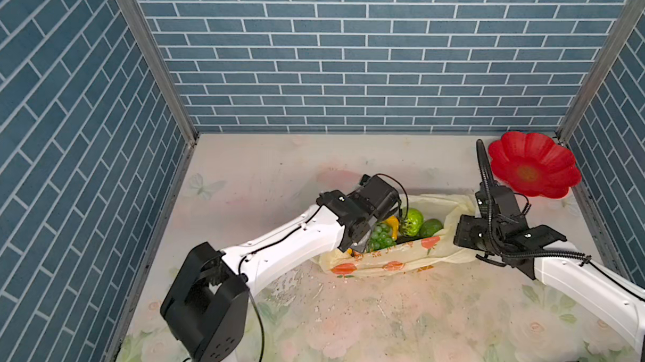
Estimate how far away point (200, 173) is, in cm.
113.9
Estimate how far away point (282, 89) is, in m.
1.148
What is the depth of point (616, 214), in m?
1.035
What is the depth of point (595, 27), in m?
0.998
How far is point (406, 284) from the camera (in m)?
0.924
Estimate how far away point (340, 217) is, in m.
0.596
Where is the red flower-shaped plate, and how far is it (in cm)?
(536, 165), 116.9 cm
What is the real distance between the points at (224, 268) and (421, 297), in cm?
55.4
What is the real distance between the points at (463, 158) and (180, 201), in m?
0.821
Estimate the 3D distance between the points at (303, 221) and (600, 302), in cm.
41.0
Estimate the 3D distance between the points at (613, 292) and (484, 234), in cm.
25.7
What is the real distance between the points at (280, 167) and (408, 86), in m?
0.442
